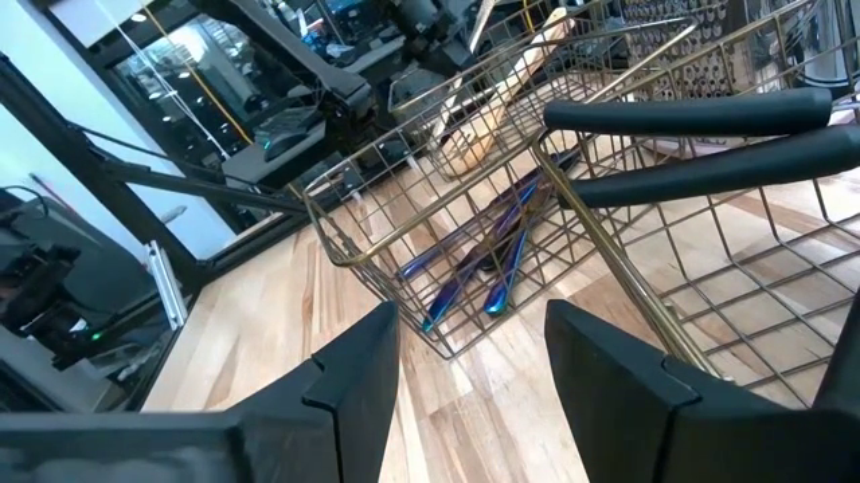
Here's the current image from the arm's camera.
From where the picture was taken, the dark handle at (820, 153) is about 16.6 centimeters away.
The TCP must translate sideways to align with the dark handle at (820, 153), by 13.7 centimeters right.
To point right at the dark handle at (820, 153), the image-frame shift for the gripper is up.
